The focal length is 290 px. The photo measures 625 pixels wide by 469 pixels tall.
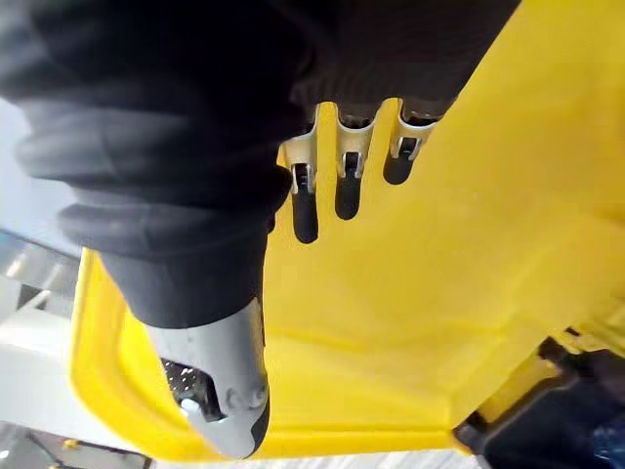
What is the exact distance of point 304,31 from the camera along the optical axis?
0.155ft

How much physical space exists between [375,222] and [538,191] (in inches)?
4.84

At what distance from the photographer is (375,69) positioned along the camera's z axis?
0.06 metres

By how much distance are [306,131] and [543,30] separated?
0.493 feet

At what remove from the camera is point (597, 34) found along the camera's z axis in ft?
0.53

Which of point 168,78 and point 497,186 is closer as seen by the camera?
point 168,78

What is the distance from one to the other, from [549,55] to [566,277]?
6.25 inches

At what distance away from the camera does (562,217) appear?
0.714 feet

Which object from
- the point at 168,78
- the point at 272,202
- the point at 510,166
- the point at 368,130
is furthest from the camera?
the point at 510,166

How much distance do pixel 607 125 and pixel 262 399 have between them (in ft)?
0.86

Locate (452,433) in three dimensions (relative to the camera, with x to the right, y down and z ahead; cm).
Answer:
(14.7, 18.7, 29.2)

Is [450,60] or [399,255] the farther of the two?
[399,255]

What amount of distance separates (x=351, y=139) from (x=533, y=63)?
125mm

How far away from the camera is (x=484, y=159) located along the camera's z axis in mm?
180

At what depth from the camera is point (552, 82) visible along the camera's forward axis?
0.561 ft

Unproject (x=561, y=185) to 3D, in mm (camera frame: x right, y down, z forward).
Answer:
(178, -42, 204)

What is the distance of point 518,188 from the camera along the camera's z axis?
19.8 centimetres

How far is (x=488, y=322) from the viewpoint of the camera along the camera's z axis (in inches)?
9.76

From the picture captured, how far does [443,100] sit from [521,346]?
0.26 m

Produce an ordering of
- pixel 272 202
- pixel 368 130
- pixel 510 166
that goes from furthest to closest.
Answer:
pixel 510 166 > pixel 368 130 > pixel 272 202

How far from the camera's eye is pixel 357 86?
6.7 centimetres

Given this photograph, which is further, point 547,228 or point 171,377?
point 547,228

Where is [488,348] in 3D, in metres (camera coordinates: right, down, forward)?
(0.161, 0.090, 0.257)
